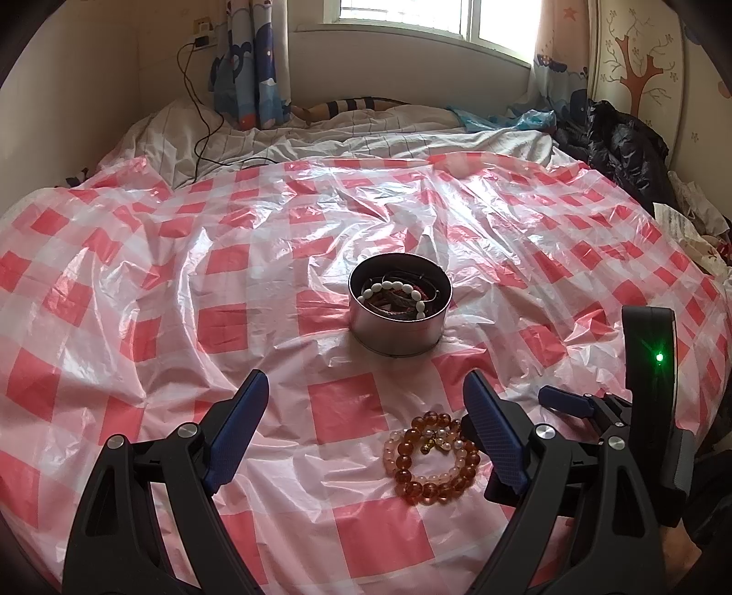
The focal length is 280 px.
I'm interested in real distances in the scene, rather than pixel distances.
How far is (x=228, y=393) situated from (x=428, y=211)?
38.6cm

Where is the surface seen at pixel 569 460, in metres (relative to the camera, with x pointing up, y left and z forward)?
(-0.045, -0.057, 0.053)

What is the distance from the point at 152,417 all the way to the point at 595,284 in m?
0.555

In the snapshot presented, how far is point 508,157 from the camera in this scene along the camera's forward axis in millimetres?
625

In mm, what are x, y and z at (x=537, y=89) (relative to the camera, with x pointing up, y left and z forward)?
(984, -823, 864)

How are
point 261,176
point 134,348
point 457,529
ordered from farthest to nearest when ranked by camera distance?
point 261,176, point 134,348, point 457,529

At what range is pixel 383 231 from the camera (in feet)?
1.324

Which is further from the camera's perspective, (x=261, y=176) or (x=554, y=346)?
(x=261, y=176)

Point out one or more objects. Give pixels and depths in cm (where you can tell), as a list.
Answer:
- red-and-white checked plastic sheet [183, 297]: 27.1 cm
- black cable [209, 134]
- dark jacket [627, 151]
- round metal tin [397, 333]: 23.2 cm
- white bead bracelet [388, 291]

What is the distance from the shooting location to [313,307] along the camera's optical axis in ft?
0.928

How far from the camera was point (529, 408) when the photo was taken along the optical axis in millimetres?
201

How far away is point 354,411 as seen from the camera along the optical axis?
21.3 centimetres

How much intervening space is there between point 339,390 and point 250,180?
492 millimetres

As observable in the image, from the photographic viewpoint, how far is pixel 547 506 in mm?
40

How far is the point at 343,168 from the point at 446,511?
2.026 feet

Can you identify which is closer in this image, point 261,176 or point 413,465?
point 413,465

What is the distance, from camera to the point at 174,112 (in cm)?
53.8

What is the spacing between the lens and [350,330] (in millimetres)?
267
